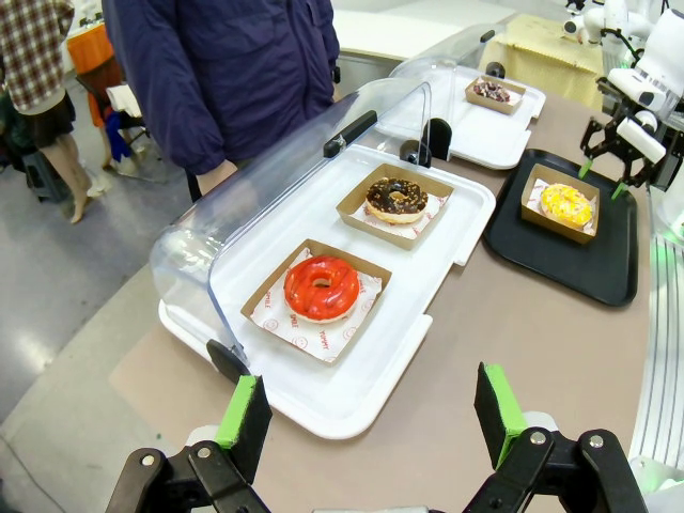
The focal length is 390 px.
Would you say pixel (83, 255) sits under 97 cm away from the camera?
no
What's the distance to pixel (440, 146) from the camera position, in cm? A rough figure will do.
66 cm, roughly.
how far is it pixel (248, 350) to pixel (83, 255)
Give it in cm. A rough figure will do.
195 cm or so.
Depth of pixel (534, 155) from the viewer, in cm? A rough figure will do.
Its depth is about 70 cm.
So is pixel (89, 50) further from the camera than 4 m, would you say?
no
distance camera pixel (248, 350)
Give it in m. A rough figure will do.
Somewhere near 0.44 m.
